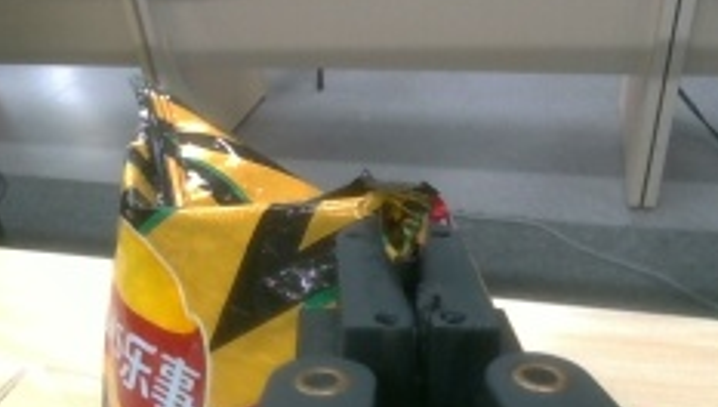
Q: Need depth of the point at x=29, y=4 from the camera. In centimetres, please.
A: Approximately 166.7 centimetres
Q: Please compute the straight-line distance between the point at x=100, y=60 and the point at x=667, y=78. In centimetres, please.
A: Approximately 134.1 centimetres
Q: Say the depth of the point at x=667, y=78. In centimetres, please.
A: Approximately 141.2 centimetres
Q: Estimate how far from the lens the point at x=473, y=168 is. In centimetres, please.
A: Approximately 181.4 centimetres
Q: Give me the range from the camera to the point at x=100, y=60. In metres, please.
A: Approximately 1.715 metres
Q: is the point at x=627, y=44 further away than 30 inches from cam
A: Yes
